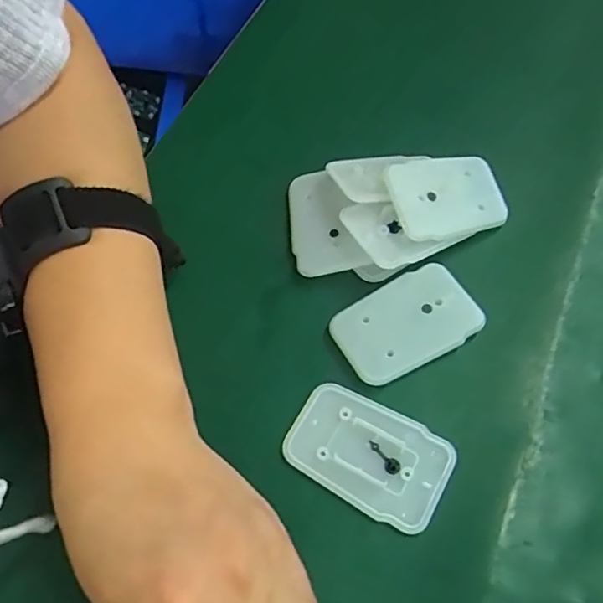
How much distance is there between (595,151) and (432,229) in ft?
0.84

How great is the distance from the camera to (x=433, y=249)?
0.29 meters

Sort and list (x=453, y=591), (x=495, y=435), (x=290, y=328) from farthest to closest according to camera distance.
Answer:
(x=290, y=328) → (x=495, y=435) → (x=453, y=591)

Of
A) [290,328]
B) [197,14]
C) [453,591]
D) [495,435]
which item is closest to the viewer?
[453,591]

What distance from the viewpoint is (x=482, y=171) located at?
1.005ft

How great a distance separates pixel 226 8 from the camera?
458 mm

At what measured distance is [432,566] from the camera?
0.765ft

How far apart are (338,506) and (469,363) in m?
0.09

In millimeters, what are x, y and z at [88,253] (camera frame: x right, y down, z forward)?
(-87, -20, 239)

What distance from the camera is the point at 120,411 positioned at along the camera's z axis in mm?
215

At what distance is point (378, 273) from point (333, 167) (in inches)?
2.66

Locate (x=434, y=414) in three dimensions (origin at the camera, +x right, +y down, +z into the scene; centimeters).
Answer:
(6.0, 5.1, 26.3)

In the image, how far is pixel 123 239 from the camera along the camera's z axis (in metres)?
0.25

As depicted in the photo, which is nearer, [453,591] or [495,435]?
[453,591]

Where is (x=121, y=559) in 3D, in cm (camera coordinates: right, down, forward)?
(-5.7, 8.1, 18.3)

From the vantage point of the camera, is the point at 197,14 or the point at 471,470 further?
the point at 197,14

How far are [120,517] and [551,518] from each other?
16.9 cm

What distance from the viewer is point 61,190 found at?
0.24 m

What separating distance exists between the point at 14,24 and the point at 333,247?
16.8 centimetres

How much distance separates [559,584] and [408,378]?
0.10 meters

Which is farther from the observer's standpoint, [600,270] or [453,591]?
[600,270]

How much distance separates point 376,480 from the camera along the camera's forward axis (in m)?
0.25

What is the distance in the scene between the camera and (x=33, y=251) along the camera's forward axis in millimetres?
235
